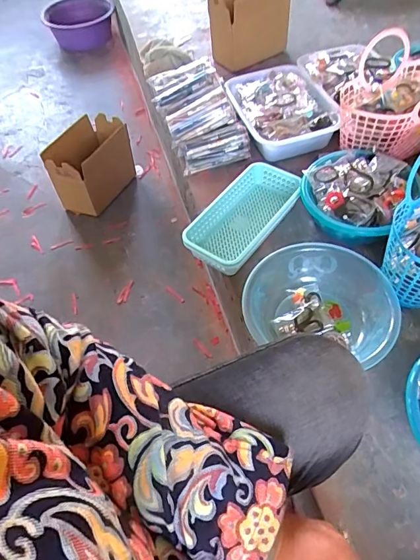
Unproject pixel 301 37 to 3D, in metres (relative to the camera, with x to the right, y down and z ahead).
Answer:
(0.279, -0.740, 1.259)

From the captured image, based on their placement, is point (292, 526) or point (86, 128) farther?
point (86, 128)

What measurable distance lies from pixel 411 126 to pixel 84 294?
0.798 metres

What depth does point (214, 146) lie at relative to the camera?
0.927m

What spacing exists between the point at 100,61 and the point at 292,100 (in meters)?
0.925

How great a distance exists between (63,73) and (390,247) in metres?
1.394

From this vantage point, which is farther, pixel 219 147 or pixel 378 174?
pixel 219 147

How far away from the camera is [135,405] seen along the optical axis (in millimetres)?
320

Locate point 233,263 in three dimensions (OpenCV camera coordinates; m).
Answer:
(0.042, -0.030, 0.740)

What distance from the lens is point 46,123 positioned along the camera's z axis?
1421 mm

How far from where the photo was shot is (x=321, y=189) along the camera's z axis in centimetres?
79.2

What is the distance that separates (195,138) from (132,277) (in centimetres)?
36.5

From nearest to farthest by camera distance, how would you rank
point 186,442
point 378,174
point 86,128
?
point 186,442 → point 378,174 → point 86,128

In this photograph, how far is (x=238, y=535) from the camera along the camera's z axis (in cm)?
30.2

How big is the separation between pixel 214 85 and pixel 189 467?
86.0cm

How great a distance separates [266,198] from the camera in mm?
885

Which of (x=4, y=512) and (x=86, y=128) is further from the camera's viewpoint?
(x=86, y=128)

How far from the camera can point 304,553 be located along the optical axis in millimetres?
307

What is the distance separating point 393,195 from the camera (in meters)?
0.747

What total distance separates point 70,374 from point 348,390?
252 millimetres

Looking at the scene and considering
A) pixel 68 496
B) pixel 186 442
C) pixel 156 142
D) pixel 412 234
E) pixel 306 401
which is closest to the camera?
pixel 68 496

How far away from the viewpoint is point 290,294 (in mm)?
745

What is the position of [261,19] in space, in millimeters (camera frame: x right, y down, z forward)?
(134, -684, 1084)
